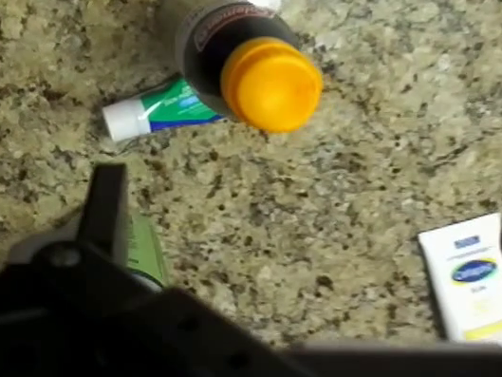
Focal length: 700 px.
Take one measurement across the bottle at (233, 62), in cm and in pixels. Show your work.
Actual size ≈ 4.8 cm
Edges: (213, 110), (258, 7)
Apparent size = √((258 − 213)² + (110 − 7)²) = 112 px
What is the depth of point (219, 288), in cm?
48.9
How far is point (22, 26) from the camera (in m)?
0.428
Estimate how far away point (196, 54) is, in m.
0.300
